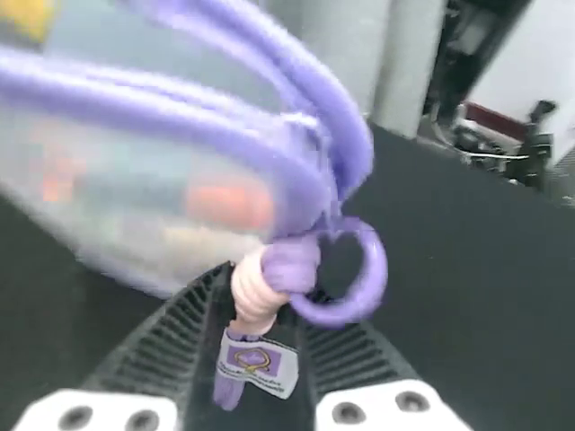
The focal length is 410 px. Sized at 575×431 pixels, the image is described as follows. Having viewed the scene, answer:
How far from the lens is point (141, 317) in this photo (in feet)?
0.814

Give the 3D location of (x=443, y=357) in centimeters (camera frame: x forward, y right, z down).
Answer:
(25.8, 10.1, 9.3)

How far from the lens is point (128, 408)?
0.072 m

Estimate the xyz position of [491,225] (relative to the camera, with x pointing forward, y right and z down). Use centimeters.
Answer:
(32.4, 16.6, 1.3)

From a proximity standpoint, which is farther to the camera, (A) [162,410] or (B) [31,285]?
(B) [31,285]

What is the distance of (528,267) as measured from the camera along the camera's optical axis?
12.04 inches

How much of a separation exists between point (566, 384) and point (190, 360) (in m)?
0.272

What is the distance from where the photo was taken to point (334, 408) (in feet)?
0.247

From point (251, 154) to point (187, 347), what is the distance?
0.159ft

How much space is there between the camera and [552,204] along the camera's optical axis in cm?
34.3

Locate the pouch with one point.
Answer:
(136, 180)

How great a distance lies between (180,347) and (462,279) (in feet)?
0.826

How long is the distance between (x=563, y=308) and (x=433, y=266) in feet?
0.310

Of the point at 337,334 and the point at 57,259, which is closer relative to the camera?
the point at 337,334

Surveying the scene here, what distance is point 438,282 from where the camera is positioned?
0.289 metres

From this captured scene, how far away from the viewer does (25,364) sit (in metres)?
0.226

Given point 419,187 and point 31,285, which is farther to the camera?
point 419,187

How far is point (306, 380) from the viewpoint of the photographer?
8.8 centimetres
